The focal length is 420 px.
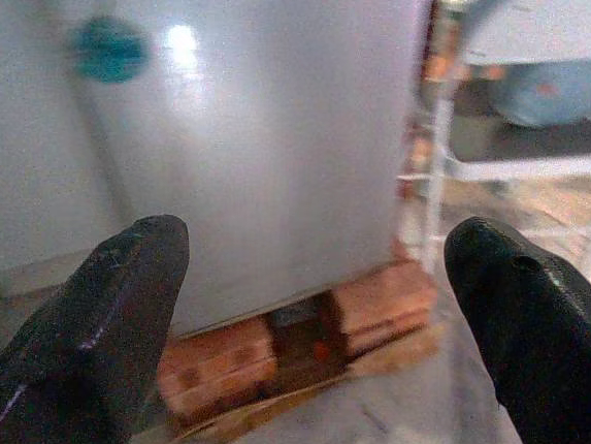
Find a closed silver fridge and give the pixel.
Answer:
(268,144)

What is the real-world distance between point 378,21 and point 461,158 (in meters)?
0.410

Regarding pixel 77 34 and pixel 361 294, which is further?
pixel 361 294

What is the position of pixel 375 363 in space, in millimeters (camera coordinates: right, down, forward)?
(168, 297, 890)

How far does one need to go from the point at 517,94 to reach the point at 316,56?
1.676 feet

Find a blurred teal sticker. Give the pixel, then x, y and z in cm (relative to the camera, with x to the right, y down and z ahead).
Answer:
(109,51), at (-19.8, -18.2, 44.3)

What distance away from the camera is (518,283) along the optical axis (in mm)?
76

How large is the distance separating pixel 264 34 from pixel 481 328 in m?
0.483

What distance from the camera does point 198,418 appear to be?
838 mm

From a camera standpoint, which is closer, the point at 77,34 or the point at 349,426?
the point at 77,34

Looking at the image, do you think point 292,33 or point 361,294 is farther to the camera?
point 361,294

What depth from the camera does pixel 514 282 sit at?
0.253ft

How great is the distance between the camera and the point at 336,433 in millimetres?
829

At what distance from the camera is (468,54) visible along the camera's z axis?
2.413ft

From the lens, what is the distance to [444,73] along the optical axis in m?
0.798

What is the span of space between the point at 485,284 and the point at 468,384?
3.053 feet

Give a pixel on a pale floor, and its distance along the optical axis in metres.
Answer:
(391,421), 0.841 metres

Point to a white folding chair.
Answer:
(538, 167)

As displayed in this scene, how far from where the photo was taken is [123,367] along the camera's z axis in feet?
0.226

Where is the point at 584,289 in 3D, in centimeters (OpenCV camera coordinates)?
(4.7, 1.1, 6.9)

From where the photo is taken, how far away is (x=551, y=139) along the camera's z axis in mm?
889
